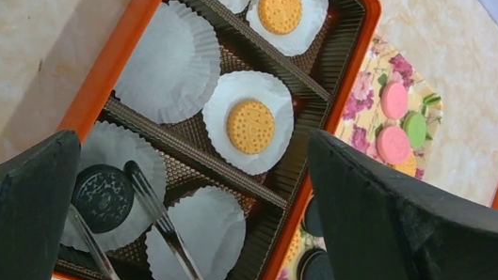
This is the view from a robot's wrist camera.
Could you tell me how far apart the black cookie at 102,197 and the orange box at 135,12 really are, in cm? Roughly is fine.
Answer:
about 13cm
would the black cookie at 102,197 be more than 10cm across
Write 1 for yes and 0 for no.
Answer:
0
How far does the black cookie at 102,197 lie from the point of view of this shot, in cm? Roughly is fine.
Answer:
about 28cm
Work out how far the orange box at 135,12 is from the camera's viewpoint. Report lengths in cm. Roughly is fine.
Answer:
about 29cm
